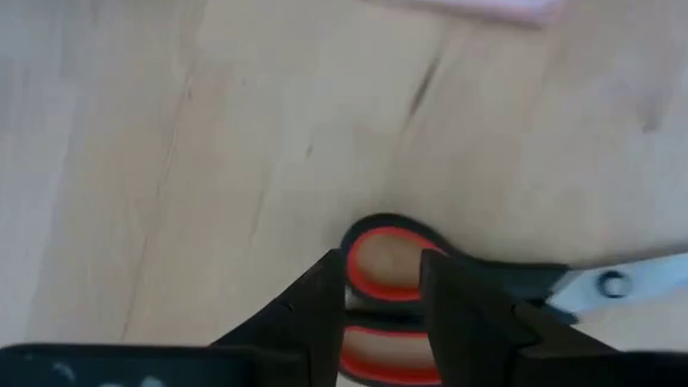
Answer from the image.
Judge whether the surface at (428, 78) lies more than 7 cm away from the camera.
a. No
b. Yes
b
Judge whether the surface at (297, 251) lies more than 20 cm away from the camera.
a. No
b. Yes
a
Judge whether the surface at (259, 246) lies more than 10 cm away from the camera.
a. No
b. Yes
b
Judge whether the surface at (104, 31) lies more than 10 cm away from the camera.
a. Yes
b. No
a
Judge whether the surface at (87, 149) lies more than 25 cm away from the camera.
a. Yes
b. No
b
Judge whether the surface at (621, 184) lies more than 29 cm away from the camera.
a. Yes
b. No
b
